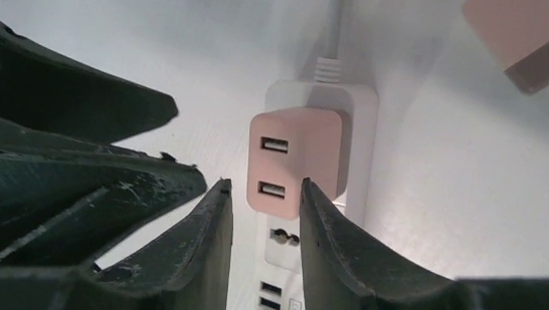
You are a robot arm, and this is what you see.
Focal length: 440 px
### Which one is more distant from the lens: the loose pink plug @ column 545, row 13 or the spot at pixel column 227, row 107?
spot at pixel column 227, row 107

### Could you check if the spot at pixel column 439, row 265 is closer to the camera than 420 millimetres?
Yes.

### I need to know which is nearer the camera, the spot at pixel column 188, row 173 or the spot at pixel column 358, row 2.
spot at pixel column 188, row 173

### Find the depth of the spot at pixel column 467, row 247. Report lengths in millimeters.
210

